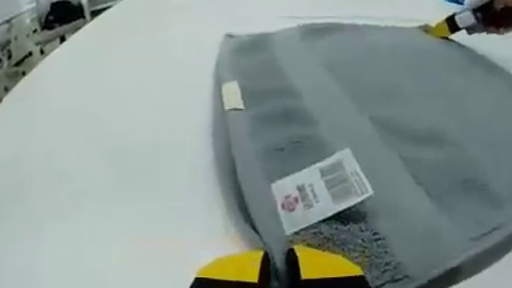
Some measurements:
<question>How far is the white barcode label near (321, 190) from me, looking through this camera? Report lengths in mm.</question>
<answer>I'd estimate 145 millimetres.</answer>
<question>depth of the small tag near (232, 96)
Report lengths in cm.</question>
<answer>Roughly 24.0 centimetres from the viewpoint.</answer>
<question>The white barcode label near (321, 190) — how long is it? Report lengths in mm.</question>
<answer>I'd put the white barcode label near (321, 190) at 49 millimetres.</answer>
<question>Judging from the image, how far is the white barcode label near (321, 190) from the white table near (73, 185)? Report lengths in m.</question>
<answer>About 0.172 metres, straight-line.</answer>
